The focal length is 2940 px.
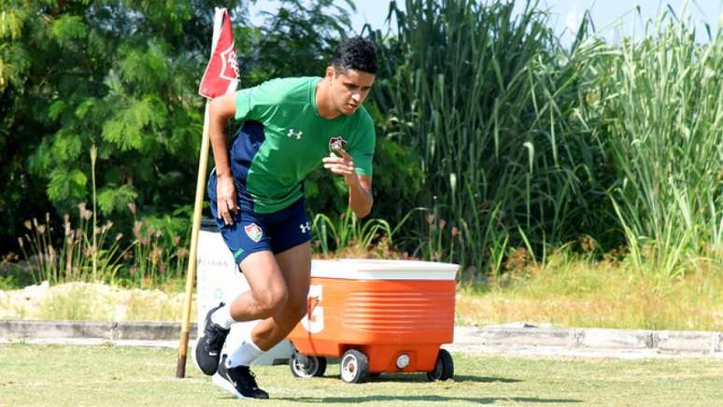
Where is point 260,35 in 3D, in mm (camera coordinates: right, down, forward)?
(-1168, -1943, 33875)

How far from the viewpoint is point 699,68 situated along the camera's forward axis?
33937mm

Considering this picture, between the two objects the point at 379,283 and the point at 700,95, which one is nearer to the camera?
the point at 379,283

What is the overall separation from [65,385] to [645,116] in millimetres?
18250

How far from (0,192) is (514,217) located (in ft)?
20.4

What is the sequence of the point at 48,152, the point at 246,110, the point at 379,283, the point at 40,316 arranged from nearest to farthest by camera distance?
the point at 246,110, the point at 379,283, the point at 40,316, the point at 48,152

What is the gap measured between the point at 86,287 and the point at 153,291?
1387 millimetres

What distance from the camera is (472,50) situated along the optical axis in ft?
116

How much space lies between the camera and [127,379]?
57.1ft

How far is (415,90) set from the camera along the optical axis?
35187mm

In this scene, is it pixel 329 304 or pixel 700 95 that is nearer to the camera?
pixel 329 304

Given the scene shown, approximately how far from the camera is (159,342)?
75.3 ft

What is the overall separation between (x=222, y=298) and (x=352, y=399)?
8.92 feet

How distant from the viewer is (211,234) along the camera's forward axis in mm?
18391

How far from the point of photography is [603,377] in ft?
61.3

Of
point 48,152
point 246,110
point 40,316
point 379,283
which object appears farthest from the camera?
point 48,152

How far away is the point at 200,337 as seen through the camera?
1625 cm

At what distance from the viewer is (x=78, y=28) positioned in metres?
31.4

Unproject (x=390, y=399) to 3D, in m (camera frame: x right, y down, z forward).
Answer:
(0.16, 1.05, 15.67)

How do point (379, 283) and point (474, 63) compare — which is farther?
point (474, 63)

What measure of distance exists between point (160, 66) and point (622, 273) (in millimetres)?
5502

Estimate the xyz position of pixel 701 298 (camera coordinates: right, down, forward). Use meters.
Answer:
(3.28, 0.91, 28.34)

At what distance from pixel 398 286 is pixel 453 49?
18.0 meters
